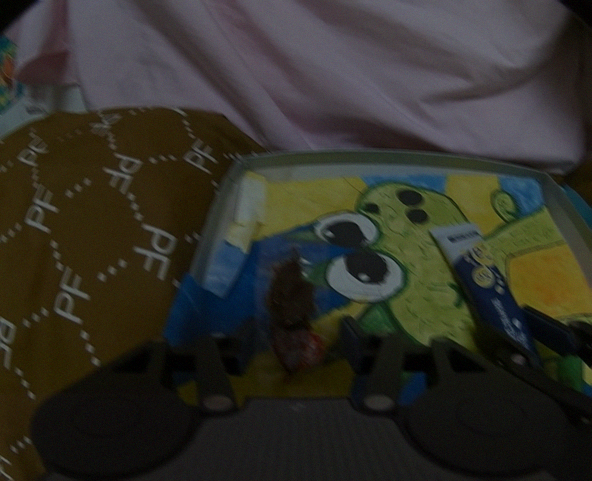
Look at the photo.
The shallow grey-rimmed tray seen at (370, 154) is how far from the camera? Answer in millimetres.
243 mm.
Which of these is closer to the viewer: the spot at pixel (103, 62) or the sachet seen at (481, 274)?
The sachet seen at (481, 274).
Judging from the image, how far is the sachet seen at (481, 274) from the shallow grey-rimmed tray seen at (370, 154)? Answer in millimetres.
149 mm.
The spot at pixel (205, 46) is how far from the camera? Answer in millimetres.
193 mm.
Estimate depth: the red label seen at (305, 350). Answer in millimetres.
149 mm.
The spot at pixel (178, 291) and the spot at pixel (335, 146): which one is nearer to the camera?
The spot at pixel (178, 291).
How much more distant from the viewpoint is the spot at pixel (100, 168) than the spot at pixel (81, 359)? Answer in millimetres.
39 mm.
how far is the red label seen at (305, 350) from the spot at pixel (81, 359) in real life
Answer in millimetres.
145 mm.
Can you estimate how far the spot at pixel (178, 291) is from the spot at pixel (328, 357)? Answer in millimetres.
98 mm.
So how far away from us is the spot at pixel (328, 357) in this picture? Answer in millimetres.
159 mm.
